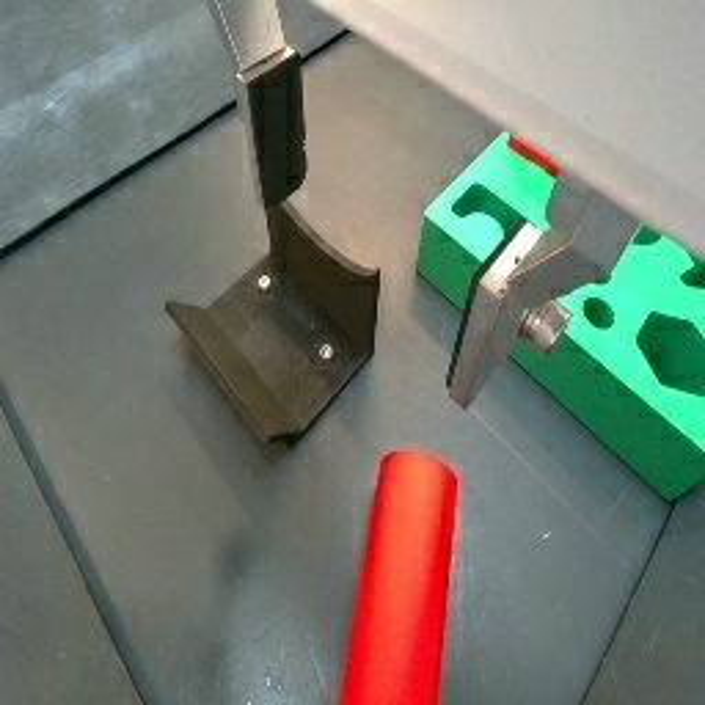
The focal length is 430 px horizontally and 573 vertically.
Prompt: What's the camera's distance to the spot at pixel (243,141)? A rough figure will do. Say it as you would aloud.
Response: four hundred sixty-two millimetres

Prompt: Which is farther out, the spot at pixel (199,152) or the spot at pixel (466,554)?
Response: the spot at pixel (199,152)

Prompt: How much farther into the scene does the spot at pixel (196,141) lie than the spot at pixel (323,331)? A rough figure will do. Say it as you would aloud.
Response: one hundred fifteen millimetres

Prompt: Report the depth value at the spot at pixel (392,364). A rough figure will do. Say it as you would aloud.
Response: three hundred forty-one millimetres

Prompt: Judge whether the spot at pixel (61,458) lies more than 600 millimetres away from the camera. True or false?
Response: false

